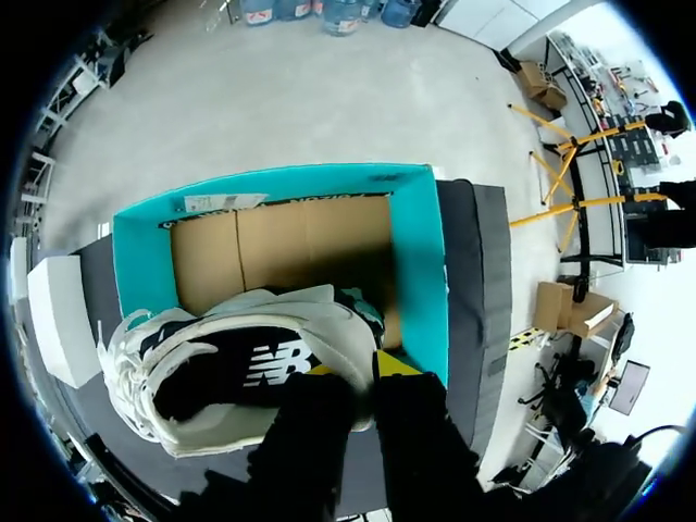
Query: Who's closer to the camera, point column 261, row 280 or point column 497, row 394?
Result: Point column 261, row 280
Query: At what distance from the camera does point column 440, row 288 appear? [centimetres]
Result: ~24.6 cm
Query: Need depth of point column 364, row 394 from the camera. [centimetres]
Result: ~9.1 cm
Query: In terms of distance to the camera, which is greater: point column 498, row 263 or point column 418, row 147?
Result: Point column 418, row 147
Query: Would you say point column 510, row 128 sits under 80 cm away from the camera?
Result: No
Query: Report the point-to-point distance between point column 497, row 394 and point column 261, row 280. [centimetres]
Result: ~65.1 cm
